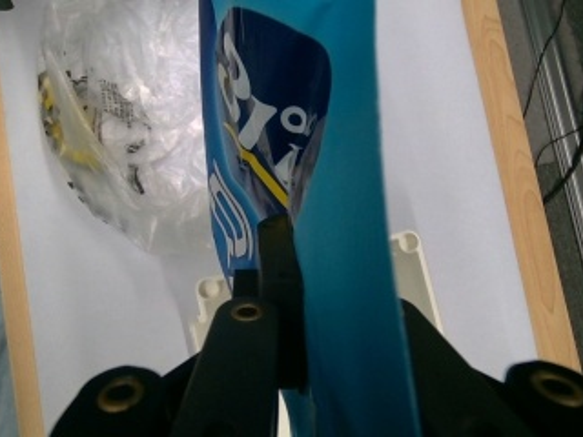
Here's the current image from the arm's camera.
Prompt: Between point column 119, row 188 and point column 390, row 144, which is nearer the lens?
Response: point column 119, row 188

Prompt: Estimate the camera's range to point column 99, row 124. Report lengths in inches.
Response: 15.0 inches

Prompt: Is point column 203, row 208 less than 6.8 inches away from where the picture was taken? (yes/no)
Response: no

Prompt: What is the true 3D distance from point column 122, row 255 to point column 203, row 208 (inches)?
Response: 4.3 inches

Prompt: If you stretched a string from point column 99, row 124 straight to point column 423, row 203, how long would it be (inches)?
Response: 13.6 inches

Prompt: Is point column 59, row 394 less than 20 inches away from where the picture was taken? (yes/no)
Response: yes

